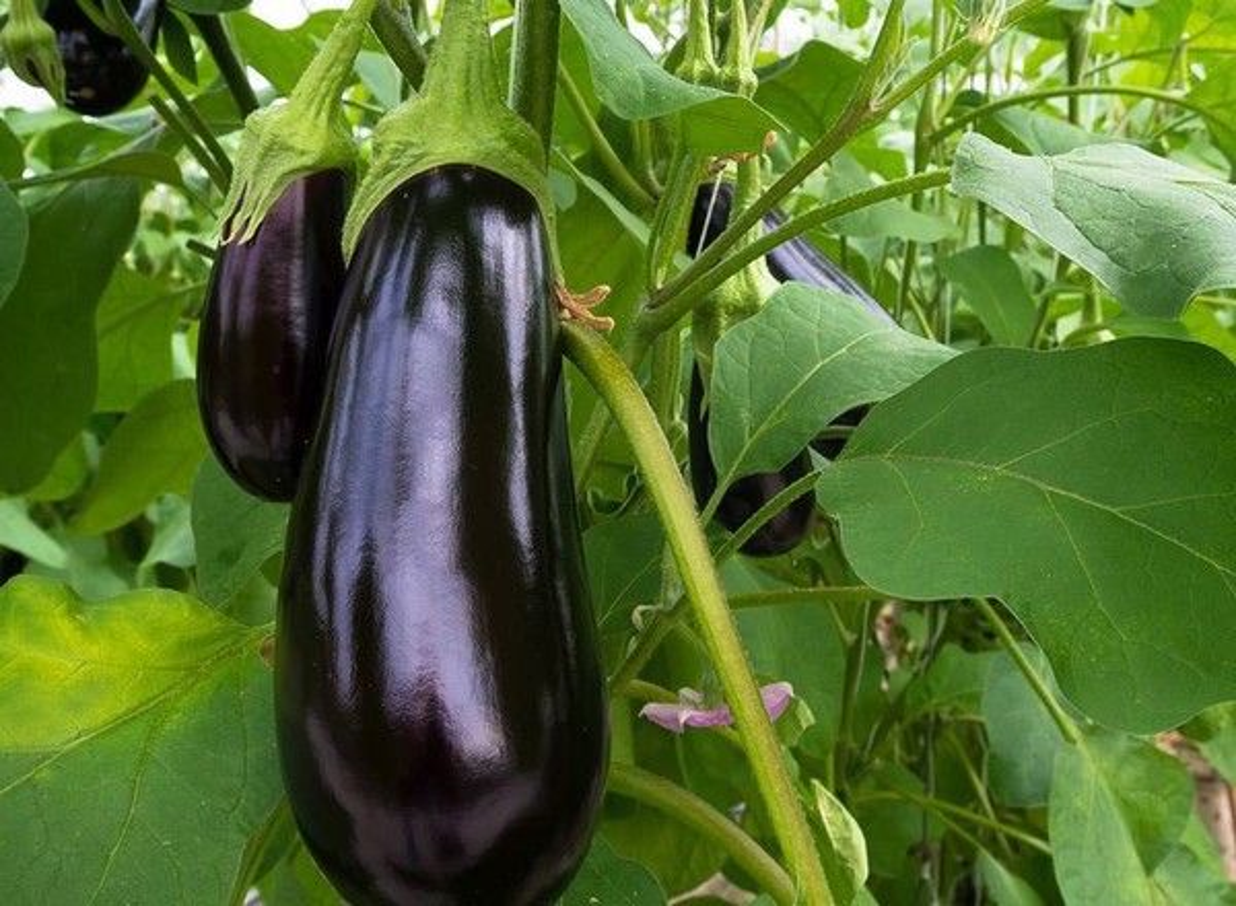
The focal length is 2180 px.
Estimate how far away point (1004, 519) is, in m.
0.72
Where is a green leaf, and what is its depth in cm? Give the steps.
Position in the image: (804, 375)
Edges: (709, 429), (890, 324)
Span in pixels = √((890 - 709)² + (429 - 324)²) = 209 px
True span ≈ 7.8 cm
Distance from the camera = focal length · true span / span in pixels = 2180 · 7.8 / 209 = 81.4 cm
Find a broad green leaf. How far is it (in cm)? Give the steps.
Position in the image: (1066, 513)
Edges: (872, 410), (1234, 604)
Span in pixels = √((1234 - 872)² + (604 - 410)²) = 411 px
True span ≈ 13.5 cm
Distance from the camera = focal length · true span / span in pixels = 2180 · 13.5 / 411 = 71.6 cm
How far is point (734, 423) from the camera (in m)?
0.81
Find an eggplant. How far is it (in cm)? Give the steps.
Position in the image: (272, 336)
Edges: (244, 484), (310, 176)
Span in pixels = √((310 - 244)² + (484 - 176)²) = 315 px
True span ≈ 10.8 cm
Distance from the camera = focal length · true span / span in pixels = 2180 · 10.8 / 315 = 74.7 cm
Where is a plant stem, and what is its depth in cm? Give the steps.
Position in the image: (769, 241)
Edges: (637, 324), (946, 171)
Span in pixels = √((946 - 637)² + (324 - 171)²) = 345 px
True span ≈ 12.3 cm
Distance from the camera = focal length · true span / span in pixels = 2180 · 12.3 / 345 = 77.7 cm
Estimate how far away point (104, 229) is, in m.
1.13
